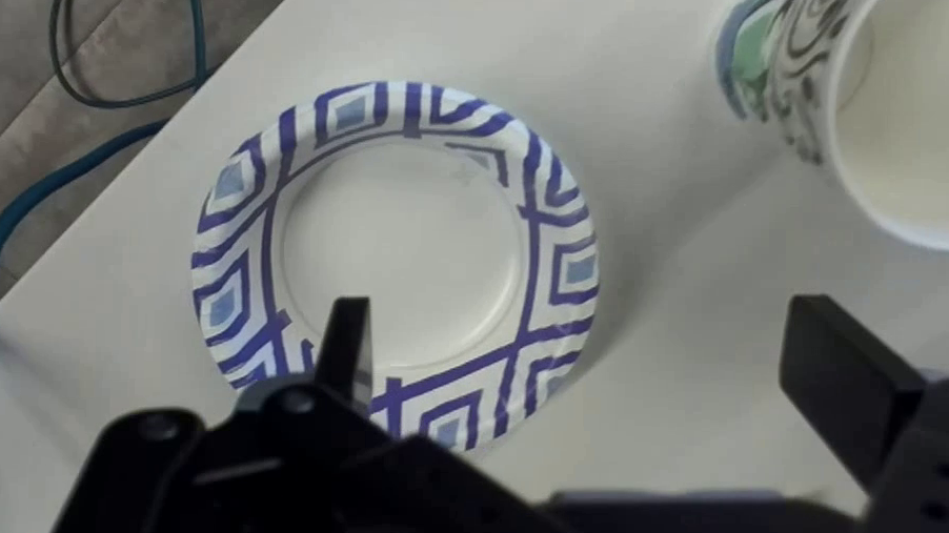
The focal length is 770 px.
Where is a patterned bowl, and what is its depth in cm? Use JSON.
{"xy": [397, 198], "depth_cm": 31.1}
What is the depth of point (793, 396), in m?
0.16
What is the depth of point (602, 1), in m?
0.29
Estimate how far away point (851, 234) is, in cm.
32.8
